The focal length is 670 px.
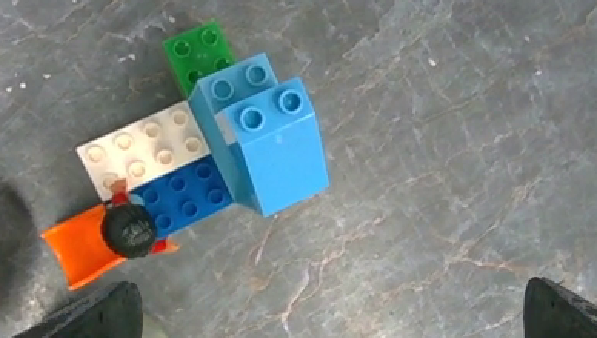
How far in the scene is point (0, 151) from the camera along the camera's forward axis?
37.4cm

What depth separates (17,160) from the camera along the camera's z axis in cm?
37.6

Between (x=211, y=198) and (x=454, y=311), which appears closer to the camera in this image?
(x=211, y=198)

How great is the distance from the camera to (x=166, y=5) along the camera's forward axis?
1.293 ft

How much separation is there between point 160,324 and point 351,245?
0.416 feet

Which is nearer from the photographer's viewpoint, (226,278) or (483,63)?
(226,278)

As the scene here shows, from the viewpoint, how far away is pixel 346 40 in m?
0.42

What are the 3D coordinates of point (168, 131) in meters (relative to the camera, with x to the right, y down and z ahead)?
(-0.069, -0.020, 0.366)

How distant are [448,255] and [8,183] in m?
0.27

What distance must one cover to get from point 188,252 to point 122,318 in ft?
0.86

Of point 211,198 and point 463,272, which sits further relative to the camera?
point 463,272

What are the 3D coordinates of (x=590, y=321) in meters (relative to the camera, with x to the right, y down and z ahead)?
(0.049, 0.026, 0.108)

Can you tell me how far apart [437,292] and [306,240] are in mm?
98

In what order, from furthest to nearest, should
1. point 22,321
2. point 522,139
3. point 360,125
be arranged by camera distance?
point 522,139
point 360,125
point 22,321

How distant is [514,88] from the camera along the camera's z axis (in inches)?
17.63

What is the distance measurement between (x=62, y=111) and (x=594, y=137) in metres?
0.35

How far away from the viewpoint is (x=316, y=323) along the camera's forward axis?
1.367ft

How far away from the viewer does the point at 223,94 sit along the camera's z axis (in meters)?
0.29

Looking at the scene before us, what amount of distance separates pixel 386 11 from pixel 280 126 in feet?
0.66

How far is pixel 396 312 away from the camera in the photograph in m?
0.43

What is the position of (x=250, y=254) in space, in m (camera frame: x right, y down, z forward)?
(-0.029, 0.053, 0.407)

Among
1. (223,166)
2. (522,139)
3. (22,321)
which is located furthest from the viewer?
(522,139)

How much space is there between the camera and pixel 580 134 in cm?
46.0
